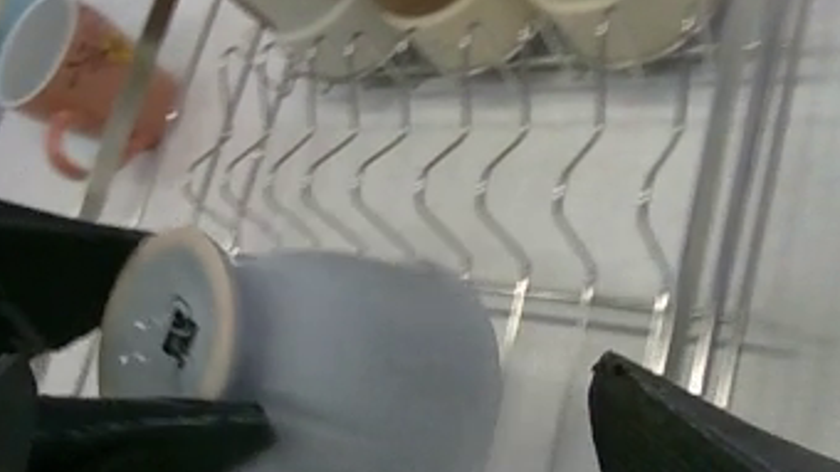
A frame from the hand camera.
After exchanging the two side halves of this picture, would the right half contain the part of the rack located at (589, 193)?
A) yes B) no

B

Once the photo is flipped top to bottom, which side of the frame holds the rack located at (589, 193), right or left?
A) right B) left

A

